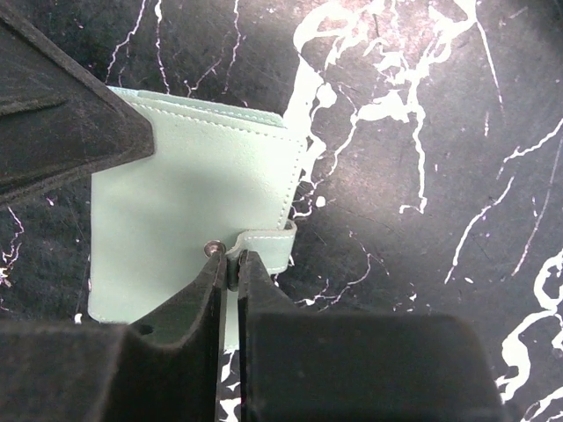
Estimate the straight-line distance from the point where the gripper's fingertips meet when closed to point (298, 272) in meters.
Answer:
0.041

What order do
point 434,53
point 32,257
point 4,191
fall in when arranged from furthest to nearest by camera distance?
point 32,257, point 434,53, point 4,191

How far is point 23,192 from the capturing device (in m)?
0.098

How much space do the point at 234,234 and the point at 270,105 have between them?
0.053 metres

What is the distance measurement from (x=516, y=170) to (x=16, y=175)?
17.8cm

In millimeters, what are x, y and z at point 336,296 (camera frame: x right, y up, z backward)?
(26, -41, -183)

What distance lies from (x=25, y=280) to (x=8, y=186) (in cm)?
10.6

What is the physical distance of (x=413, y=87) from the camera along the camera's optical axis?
0.147m

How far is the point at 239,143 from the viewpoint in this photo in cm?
14.2

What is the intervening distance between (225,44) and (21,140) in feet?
0.253

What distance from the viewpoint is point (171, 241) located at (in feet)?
0.515

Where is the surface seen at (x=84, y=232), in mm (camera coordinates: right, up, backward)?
(-90, -10, -168)

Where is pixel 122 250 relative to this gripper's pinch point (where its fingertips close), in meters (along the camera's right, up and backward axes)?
(-0.050, 0.002, -0.012)

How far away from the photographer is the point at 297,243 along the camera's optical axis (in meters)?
0.172

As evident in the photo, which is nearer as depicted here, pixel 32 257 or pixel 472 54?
pixel 472 54

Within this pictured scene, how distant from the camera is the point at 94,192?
0.496ft

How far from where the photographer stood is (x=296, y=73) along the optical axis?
14.4 centimetres

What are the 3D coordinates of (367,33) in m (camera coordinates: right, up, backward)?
(0.030, 0.063, -0.139)

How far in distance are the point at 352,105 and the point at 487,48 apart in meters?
0.051

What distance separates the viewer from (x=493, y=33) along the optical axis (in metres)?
0.140

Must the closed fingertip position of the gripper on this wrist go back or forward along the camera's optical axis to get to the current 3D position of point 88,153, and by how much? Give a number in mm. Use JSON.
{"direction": "back", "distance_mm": 34}

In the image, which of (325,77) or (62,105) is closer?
(62,105)

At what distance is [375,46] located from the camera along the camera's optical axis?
0.141 meters

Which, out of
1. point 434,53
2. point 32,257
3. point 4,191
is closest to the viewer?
point 4,191

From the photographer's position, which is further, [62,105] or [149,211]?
[149,211]

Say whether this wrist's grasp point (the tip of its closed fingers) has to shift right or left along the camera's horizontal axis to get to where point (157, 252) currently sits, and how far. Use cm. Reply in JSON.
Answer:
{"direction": "left", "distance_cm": 3.4}

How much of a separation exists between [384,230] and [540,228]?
0.066 metres
